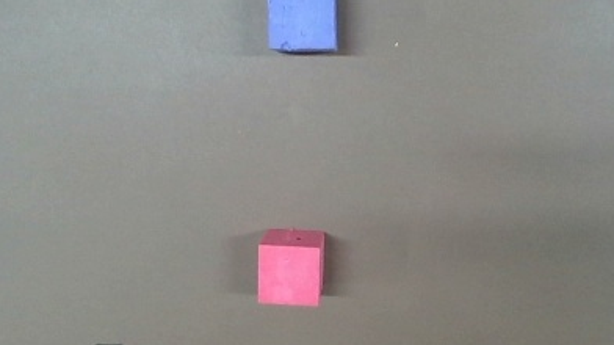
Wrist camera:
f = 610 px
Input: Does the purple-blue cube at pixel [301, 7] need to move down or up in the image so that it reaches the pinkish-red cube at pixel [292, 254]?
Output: down
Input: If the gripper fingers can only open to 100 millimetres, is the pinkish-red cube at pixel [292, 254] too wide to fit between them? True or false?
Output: False.
